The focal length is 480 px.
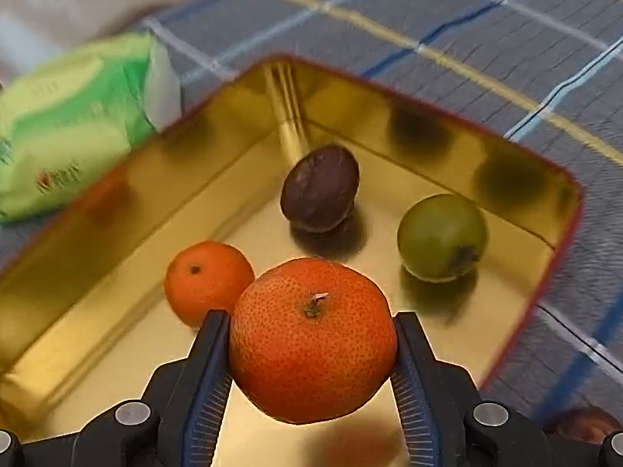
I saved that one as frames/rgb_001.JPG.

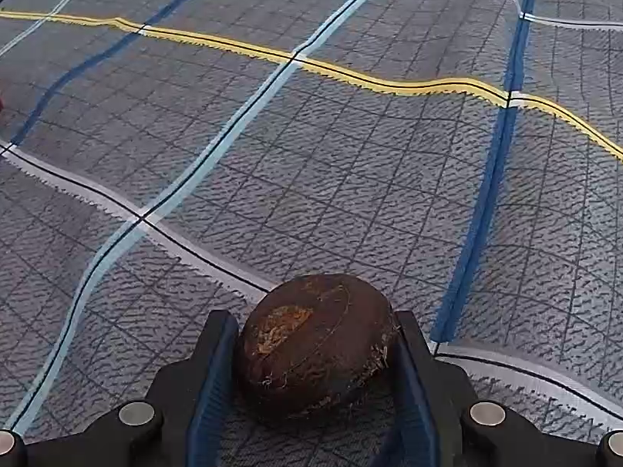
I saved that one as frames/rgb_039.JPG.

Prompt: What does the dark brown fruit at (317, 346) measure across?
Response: 4.0 cm

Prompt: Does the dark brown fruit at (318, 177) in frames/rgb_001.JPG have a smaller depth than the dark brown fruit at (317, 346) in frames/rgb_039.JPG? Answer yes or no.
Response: No

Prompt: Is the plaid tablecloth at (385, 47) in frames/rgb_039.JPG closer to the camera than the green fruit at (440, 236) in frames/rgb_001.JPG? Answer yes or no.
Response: No

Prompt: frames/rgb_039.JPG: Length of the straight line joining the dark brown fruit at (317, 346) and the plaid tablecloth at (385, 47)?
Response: 16.5 cm

